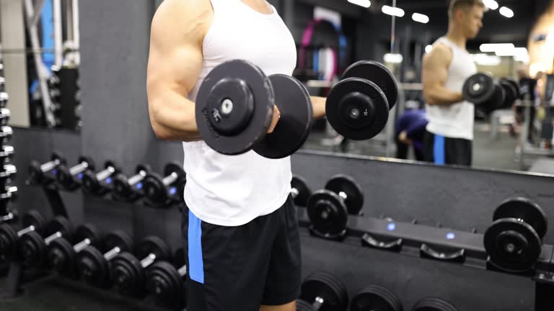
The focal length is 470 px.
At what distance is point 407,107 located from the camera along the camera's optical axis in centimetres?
222

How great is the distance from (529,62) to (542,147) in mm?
343

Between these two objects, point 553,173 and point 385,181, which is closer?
point 553,173

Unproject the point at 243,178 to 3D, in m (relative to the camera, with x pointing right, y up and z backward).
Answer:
(-0.08, -0.05, -1.08)

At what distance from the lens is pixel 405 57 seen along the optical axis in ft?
6.83

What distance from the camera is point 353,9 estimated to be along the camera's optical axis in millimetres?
2230

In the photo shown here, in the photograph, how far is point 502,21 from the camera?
1.85 m

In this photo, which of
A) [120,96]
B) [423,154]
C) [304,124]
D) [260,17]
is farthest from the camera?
[120,96]

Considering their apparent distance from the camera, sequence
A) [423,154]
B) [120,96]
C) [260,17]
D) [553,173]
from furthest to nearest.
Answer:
[120,96], [423,154], [553,173], [260,17]

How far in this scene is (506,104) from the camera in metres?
1.90

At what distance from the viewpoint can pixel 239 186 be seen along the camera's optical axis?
108 cm

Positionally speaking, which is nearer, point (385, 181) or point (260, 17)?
point (260, 17)

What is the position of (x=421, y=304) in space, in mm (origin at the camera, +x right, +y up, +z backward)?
(523, -541, -1697)

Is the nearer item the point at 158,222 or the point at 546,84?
the point at 546,84

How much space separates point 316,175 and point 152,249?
0.92 m

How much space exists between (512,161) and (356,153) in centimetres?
72

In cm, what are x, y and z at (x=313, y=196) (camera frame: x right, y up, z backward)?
(14, -16, -178)

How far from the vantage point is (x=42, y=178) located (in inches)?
106

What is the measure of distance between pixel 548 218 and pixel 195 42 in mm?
1451

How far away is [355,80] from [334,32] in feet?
4.67

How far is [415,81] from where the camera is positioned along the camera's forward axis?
2.12m

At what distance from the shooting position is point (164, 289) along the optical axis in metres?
2.10

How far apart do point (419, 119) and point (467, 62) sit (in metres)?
0.34
